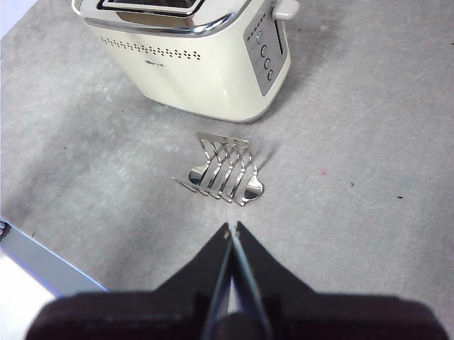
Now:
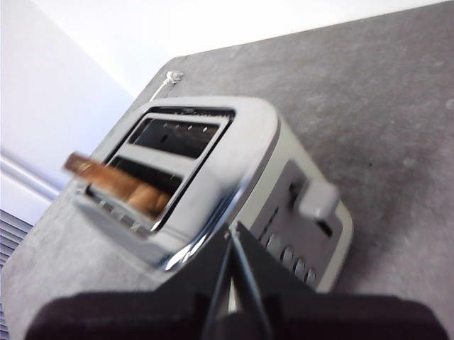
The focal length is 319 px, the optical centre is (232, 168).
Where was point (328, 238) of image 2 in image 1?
[281, 54]
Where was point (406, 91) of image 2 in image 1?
out of view
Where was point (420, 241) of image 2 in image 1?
[328, 68]
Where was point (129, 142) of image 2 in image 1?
out of view
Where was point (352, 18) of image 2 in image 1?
out of view
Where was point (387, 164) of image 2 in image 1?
[310, 29]
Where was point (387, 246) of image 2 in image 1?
[309, 73]
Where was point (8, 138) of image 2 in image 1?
out of view
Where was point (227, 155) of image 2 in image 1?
out of view
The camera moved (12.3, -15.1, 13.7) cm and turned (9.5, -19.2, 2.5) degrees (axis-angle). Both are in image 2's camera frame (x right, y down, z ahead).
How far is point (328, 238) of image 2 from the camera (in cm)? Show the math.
Same point in image 1: (281, 54)
Lens distortion: small
Without the rotation = (281, 54) rotated by (-9.5, 19.2, -2.5) degrees = (391, 97)
Shift in y = 97 − 238 = -141 px
Pixels from centre = 97 − 168 = -71 px
Depth = (focal length × move down − pixels from centre × move ahead) / shift = (319 × (-15.1) − (-71) × 13.7) / (-141) = (-4816.9 − (-972.7)) / (-141) = -3844.2 / (-141) = 27.3 cm
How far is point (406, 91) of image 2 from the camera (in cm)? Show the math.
Same point in image 1: out of view, so can't triangulate
Estimated depth ≈ 40.2 cm
